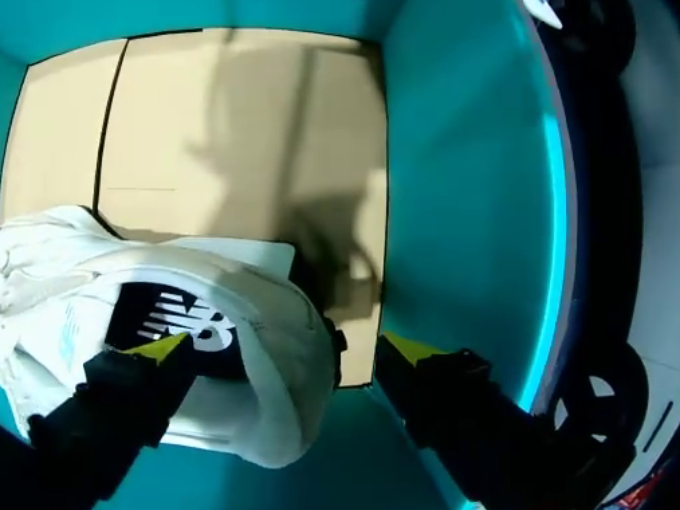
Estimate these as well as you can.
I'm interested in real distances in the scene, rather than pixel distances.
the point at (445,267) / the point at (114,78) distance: 265 mm
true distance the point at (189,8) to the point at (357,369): 297 mm
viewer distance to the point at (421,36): 127 mm
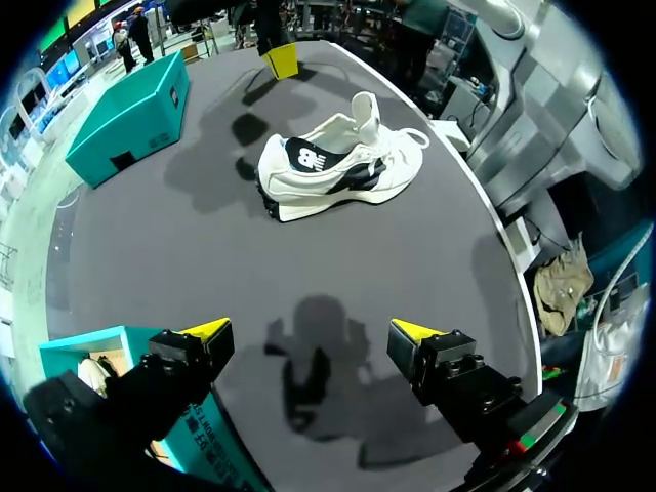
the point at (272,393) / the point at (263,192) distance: 272 mm
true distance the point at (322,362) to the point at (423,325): 159 mm
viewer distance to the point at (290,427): 216 mm
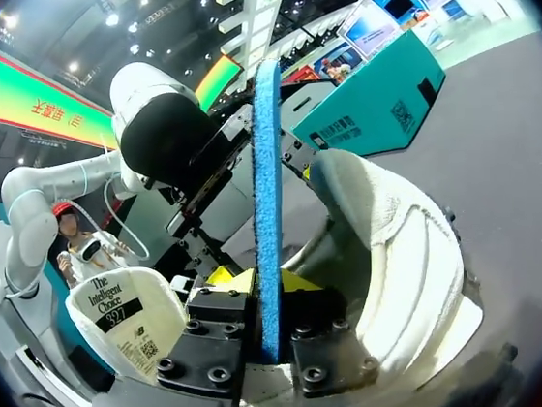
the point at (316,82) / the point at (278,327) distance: 3093 mm
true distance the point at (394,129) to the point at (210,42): 7408 mm
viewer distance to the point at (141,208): 2308 mm
